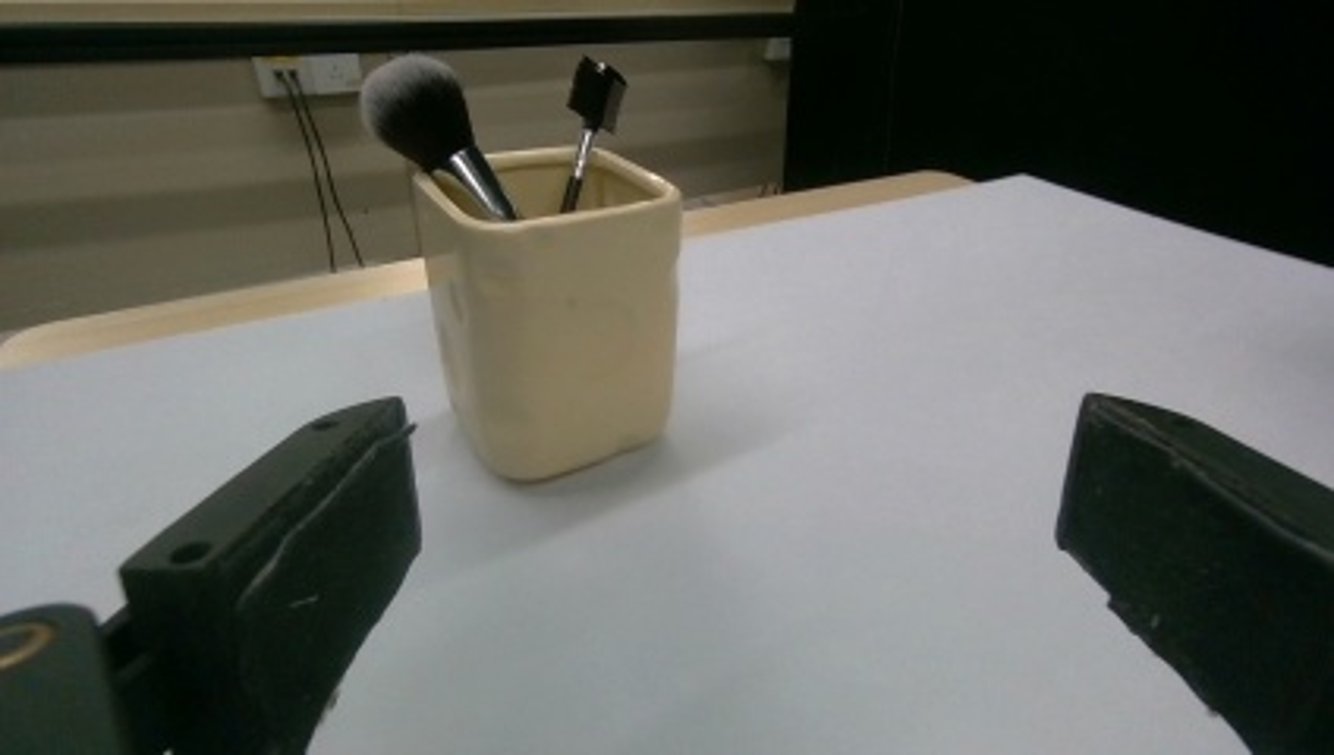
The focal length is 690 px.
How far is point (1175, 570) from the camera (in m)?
0.07
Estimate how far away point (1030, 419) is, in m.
0.32
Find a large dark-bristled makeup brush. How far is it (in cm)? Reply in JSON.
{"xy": [413, 105], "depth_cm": 23.6}
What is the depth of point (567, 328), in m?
0.23
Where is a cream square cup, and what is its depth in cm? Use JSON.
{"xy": [552, 284], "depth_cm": 22.3}
